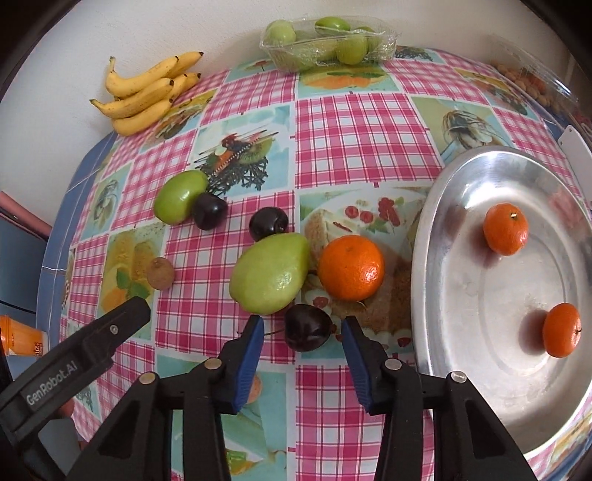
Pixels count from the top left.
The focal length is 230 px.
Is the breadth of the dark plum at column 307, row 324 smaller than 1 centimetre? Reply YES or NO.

NO.

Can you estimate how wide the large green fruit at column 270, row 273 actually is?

3.8 centimetres.

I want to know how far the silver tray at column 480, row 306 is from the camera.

11.4 centimetres.

